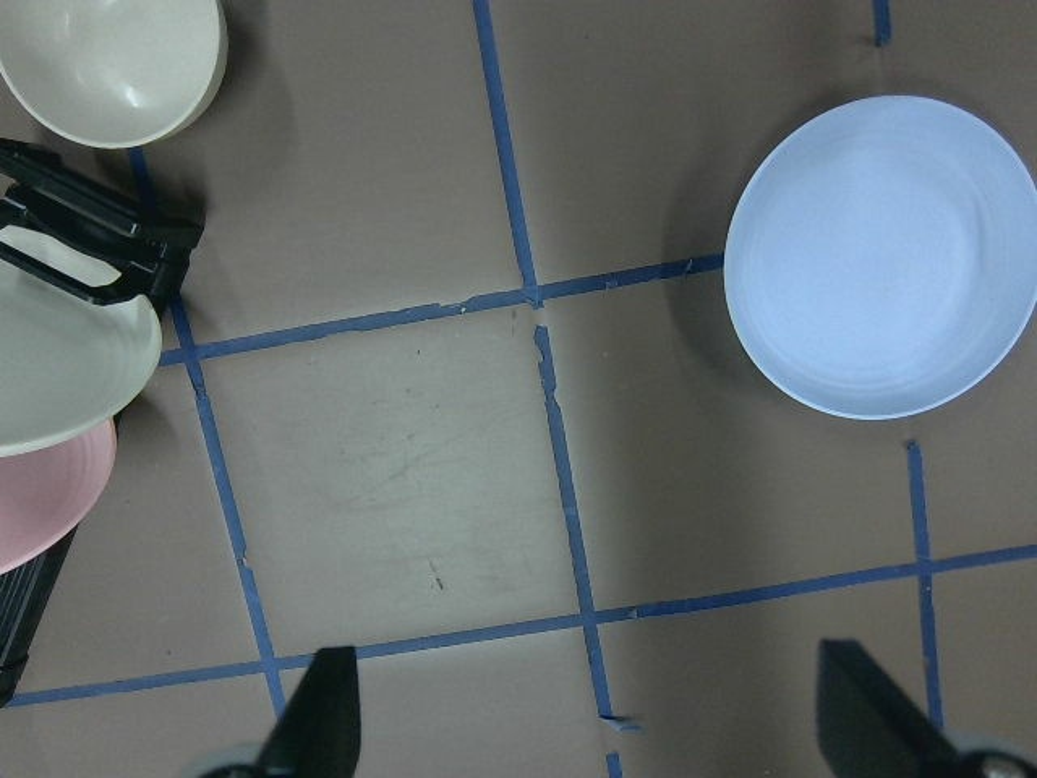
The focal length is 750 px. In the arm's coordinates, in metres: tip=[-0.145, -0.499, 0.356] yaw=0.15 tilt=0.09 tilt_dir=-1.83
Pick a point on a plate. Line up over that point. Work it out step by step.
Plate: at (880, 258)
Going straight down, the gripper lands at: (559, 379)
Error right in the image ≈ 0.209 m
Error up in the image ≈ 0.080 m
Image right, in the arm's axes = (cos(yaw), sin(yaw)) = (cos(0.15), sin(0.15)) = (0.989, 0.149)
Image up, in the arm's axes = (-sin(yaw), cos(yaw)) = (-0.149, 0.989)
Move = error right · image right + error up · image up = 0.209 · (0.989, 0.149) + 0.080 · (-0.149, 0.989) = (0.195, 0.110) m
Goal = tip + move = (-0.145, -0.499) + (0.195, 0.110) = (0.050, -0.389) m
Length of the move = √(0.195² + 0.110²) = 0.224 m
Lined up before the move (within 0.02 m)? 0.224 ≥ 0.02, so no
